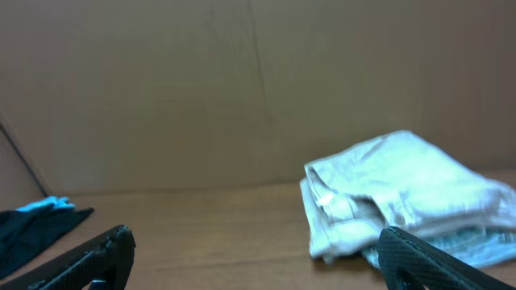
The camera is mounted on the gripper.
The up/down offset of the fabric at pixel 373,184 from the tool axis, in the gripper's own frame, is 170 mm down.
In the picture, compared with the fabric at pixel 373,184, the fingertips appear lower.
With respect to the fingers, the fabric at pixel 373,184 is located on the right.
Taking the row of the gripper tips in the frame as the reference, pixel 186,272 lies below it.
